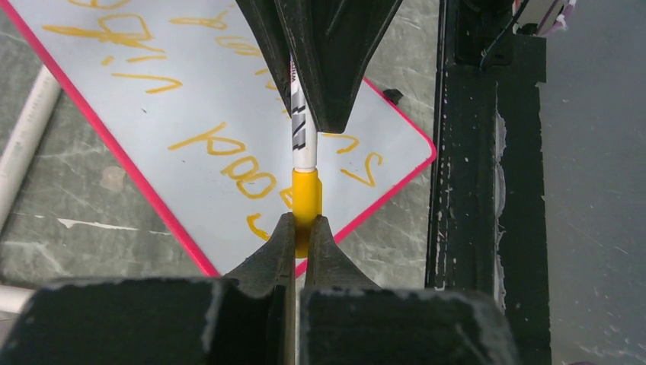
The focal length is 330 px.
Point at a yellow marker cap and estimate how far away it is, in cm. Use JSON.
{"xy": [305, 182], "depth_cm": 13.5}
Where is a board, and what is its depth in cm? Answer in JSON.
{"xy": [155, 64], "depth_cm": 26.8}
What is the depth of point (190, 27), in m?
0.314
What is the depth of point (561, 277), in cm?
34.4
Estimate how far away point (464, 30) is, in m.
0.418
